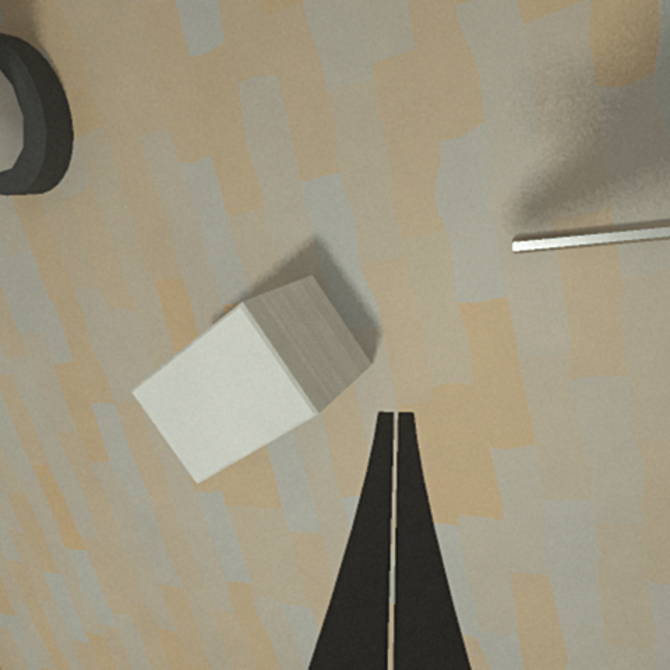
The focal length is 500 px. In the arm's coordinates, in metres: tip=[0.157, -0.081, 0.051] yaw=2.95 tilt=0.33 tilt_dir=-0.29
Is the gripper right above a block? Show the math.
Block: at (251, 377)
Where the gripper would land: (481, 308)
Gap right in the image ≈ -0.088 m
Gap up in the image ≈ -0.025 m
Image right, in the arm's axes = (cos(yaw), sin(yaw)) = (cos(2.95), sin(2.95)) = (-0.982, 0.190)
Image up, in the arm's axes = (-sin(yaw), cos(yaw)) = (-0.190, -0.982)
Move = gap right × image right + gap up × image up = -0.088 × (-0.982, 0.190) + (-0.025) × (-0.190, -0.982) = (0.091, 0.008) m
New position = tip + move = (0.157, -0.081) + (0.091, 0.008) = (0.248, -0.073) m
Distance to move = √(0.091² + 0.008²) = 0.091 m
Lined up (within 0.02 m)? 0.091 ≥ 0.02, so no
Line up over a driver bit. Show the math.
Driver bit: at (623, 235)
Where the gripper would land: (481, 308)
Gap right in the image ≈ 0.057 m
Gap up in the image ≈ 0.040 m
Image right, in the arm's axes = (cos(yaw), sin(yaw)) = (cos(2.95), sin(2.95)) = (-0.982, 0.190)
Image up, in the arm's axes = (-sin(yaw), cos(yaw)) = (-0.190, -0.982)
Move = gap right × image right + gap up × image up = 0.057 × (-0.982, 0.190) + 0.040 × (-0.190, -0.982) = (-0.064, -0.028) m
New position = tip + move = (0.157, -0.081) + (-0.064, -0.028) = (0.093, -0.109) m
Distance to move = √((-0.064)² + (-0.028)²) = 0.070 m
Lined up before the move (within 0.02 m)? 0.070 ≥ 0.02, so no
